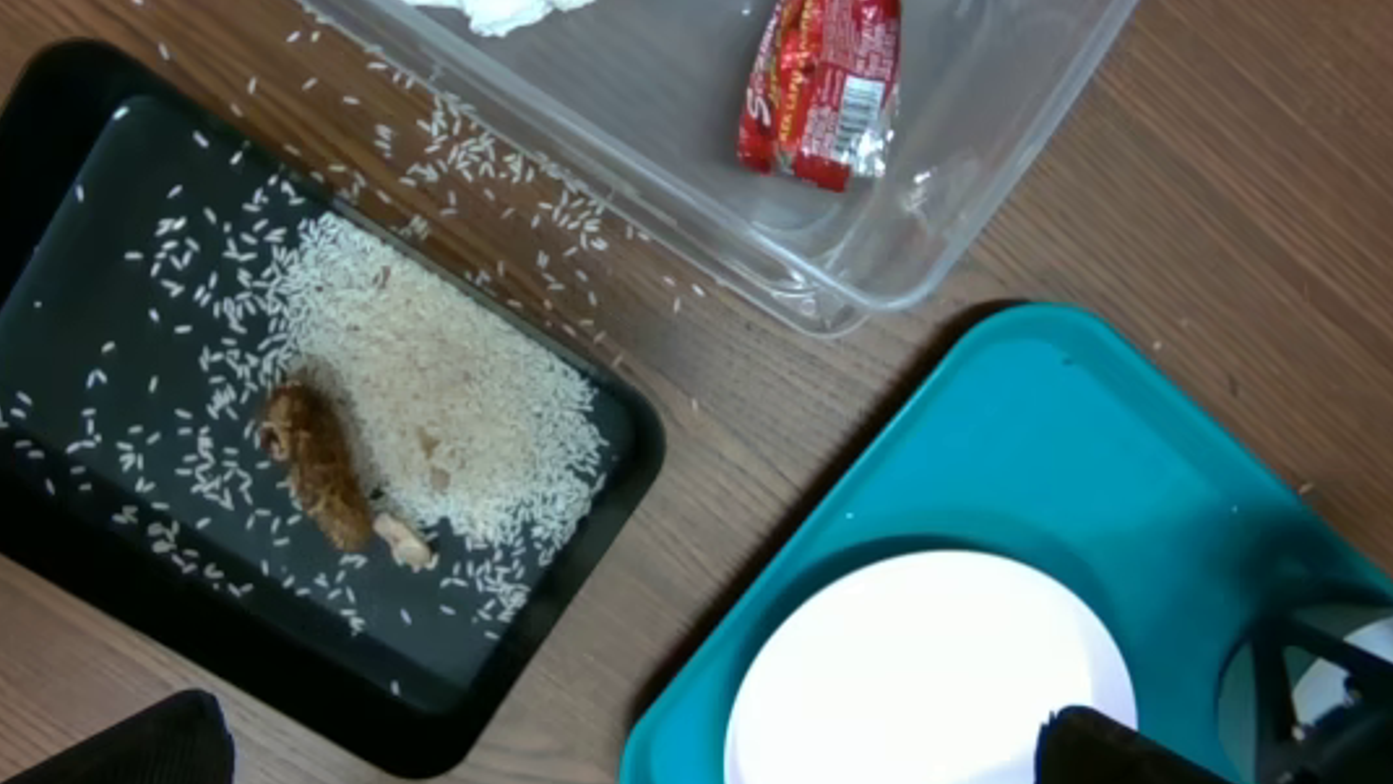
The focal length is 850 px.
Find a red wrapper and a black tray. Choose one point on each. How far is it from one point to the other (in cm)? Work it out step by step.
Red wrapper: at (824, 74), depth ≈ 32.1 cm
Black tray: at (24, 290), depth ≈ 33.9 cm
Difference across the image ≈ 32.9 cm
Depth difference = 33.9 - 32.1 = 1.8 cm
Straight-line distance = √(difference across the image² + depth difference²) = √(32.9² + 1.8²) = 32.9 cm
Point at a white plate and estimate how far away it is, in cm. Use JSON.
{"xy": [910, 681], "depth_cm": 38.7}
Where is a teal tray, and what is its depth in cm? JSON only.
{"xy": [1048, 462], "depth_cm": 37.8}
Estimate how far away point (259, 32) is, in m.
0.331
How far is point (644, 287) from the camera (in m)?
0.358
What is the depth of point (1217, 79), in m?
0.359
